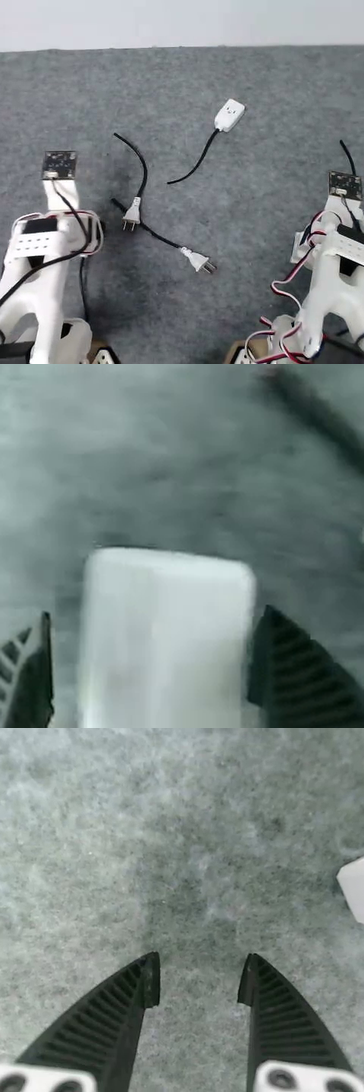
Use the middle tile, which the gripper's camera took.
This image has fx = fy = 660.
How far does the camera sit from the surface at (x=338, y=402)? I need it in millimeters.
The surface at (x=338, y=402) sits about 123 millimeters away.
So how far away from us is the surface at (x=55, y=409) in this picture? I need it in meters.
That's 0.120 meters.
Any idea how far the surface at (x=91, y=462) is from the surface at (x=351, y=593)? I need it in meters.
~0.056 meters
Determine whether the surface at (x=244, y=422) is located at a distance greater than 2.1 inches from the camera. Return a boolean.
True
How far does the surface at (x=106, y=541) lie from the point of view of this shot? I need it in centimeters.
About 12.5 centimeters from the camera.
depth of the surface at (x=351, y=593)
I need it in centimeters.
13.2 centimeters or so.
